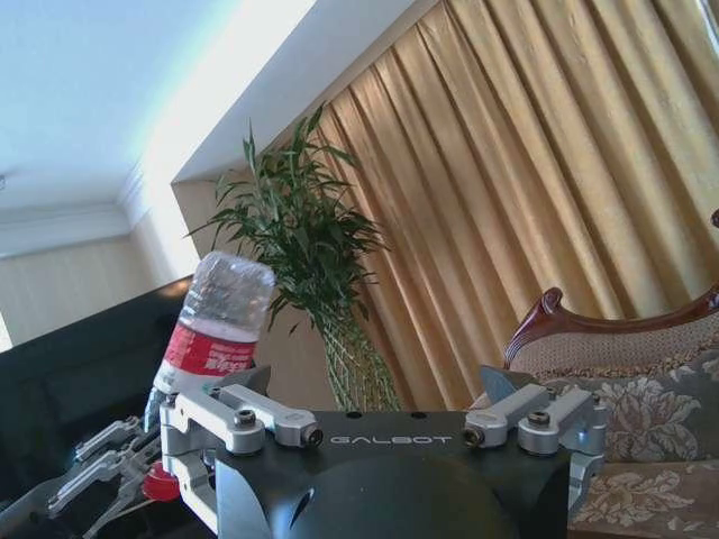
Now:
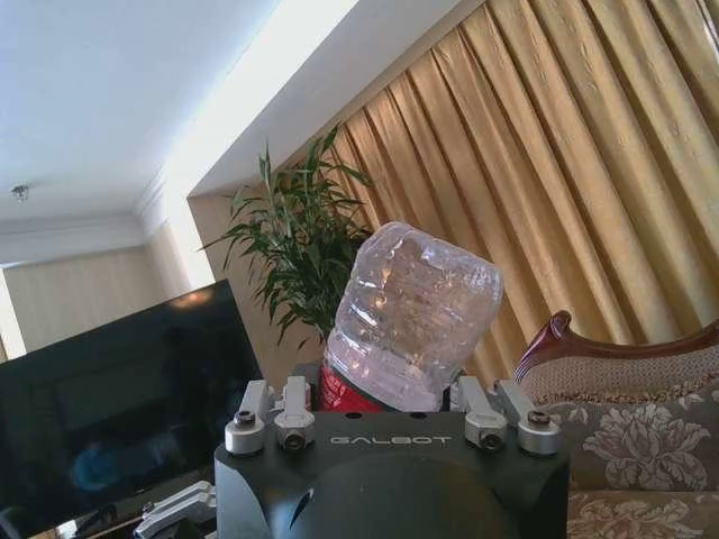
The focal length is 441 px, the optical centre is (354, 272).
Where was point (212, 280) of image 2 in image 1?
[200, 266]
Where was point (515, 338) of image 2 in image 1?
[506, 316]
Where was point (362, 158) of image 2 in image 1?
[348, 139]
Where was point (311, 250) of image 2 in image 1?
[300, 234]
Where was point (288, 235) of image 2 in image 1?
[275, 219]
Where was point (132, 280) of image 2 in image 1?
[118, 269]
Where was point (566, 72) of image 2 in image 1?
[554, 44]
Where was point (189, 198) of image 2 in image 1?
[173, 184]
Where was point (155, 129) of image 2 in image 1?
[134, 113]
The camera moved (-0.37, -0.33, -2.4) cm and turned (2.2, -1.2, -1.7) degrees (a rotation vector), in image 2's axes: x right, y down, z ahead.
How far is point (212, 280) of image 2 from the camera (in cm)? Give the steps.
Match in image 1: (200, 266)
Lens distortion: small
With the camera's turn undone = (200, 266) rotated by (-2.2, 1.2, 1.7) degrees = (210, 279)
Shift in x = 210 − 212 = -2 px, too small to triangulate
Depth ≈ 280.3 cm
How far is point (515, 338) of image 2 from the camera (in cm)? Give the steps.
Match in image 1: (506, 316)
Lens distortion: small
With the camera's turn undone = (506, 316) rotated by (-2.2, 1.2, 1.7) degrees = (516, 338)
Shift in x = 516 − 515 = 1 px, too small to triangulate
Depth ≈ 236.6 cm
